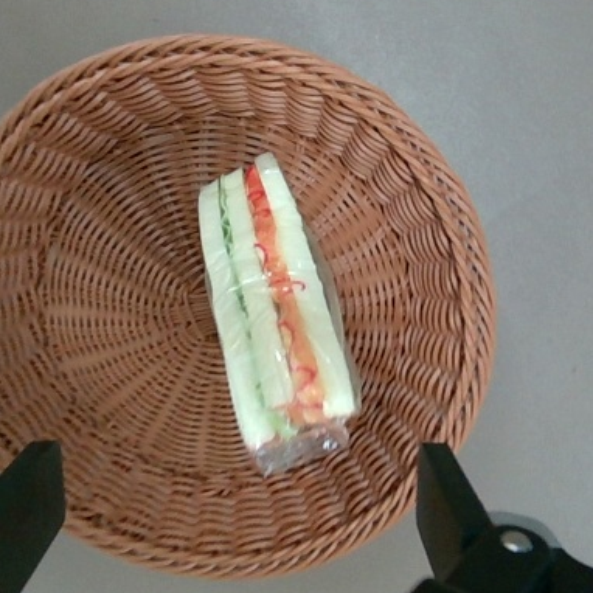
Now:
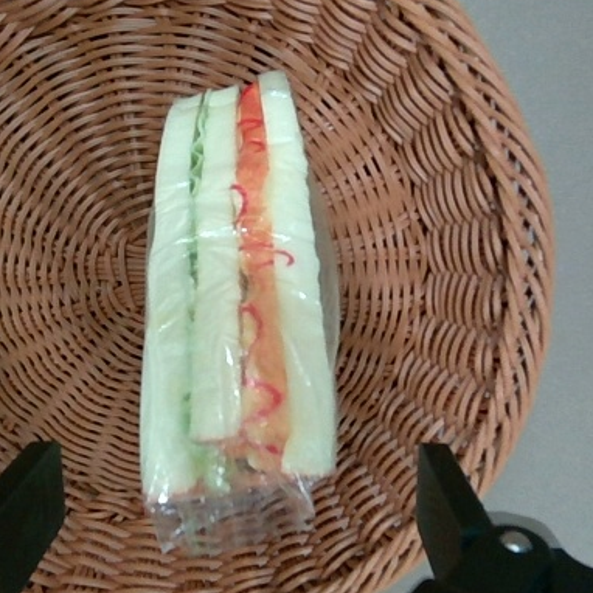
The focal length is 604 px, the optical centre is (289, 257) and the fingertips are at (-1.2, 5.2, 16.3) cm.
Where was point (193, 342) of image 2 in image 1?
[254, 351]
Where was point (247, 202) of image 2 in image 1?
[267, 254]
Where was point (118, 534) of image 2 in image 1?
[228, 503]
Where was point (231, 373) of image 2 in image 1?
[282, 365]
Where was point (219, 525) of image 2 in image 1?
[295, 460]
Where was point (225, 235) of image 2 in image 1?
[258, 279]
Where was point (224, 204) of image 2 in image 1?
[252, 258]
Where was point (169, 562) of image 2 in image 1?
[270, 514]
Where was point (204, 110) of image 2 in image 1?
[222, 193]
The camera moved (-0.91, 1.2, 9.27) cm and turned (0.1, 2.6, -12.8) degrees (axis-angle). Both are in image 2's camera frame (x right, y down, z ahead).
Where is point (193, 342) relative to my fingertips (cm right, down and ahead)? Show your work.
Match in image 1: (254, 351)
Lens distortion: small, but the shift is too small to rely on once the turn is undone
Estimated depth ~ 15.5 cm
Right of the camera = (x - centre x) * depth / focal length = (193 - 289) * 15.5 / 604 = -2.5 cm
Down from the camera = (y - centre y) * depth / focal length = (342 - 257) * 15.5 / 604 = 2.2 cm
From the fingertips = (right, down, depth) - fingertips = (-2.5, 2.2, 15.5) - (-1.2, 5.2, 16.3) = (-1.3, -3.0, -0.8) cm
Between the fingers? no
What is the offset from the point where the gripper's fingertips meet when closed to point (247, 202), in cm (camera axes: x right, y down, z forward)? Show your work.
Match in image 1: (267, 254)
Lens distortion: small
With the camera's turn undone = (267, 254) rotated by (-0.1, -2.6, 12.8) degrees = (241, 247)
Disparity in y = 247 - 202 = 45 px
Pixels from centre = 247 - 257 = -10 px
Depth = (focal length * move down - pixels from centre * move ahead) / disparity = (604 * 1.2 - (-10) * 9.27) / 45 = (724.8 - (-92.7)) / 45 = 817.5 / 45 = 18.2 cm
Right of the camera = (x - centre x) * depth / focal length = (247 - 289) * 18.2 / 604 = -1.3 cm
Down from the camera = (y - centre y) * depth / focal length = (202 - 257) * 18.2 / 604 = -1.7 cm
From the fingertips = (right, down, depth) - fingertips = (-1.3, -1.7, 18.2) - (-1.2, 5.2, 16.3) = (-0.1, -6.9, 1.9) cm
Between the fingers? no
